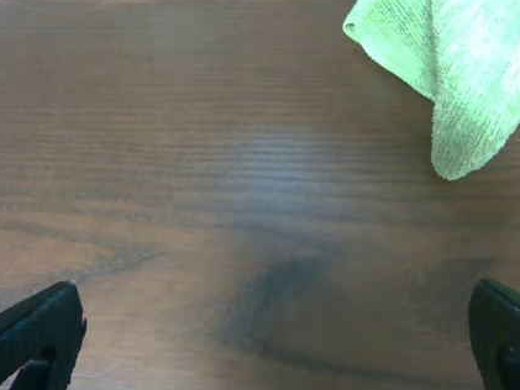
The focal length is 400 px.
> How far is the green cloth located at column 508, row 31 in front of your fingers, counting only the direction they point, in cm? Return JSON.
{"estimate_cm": 12.7}
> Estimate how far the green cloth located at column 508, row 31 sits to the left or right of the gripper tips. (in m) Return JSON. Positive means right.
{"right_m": 0.113}
